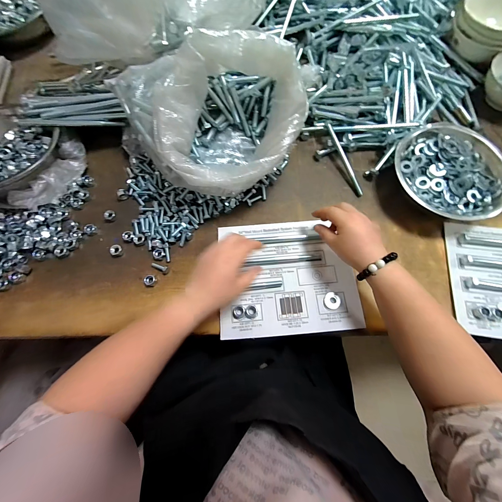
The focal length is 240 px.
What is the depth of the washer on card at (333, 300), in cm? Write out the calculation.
Edge pixels: (332, 292), (332, 310)
Physical span ≈ 3.0 cm
Apparent span = 310 - 292 = 18 px
Depth = focal length · physical span / apparent span = 240 · 3.0 / 18 = 40.0 cm
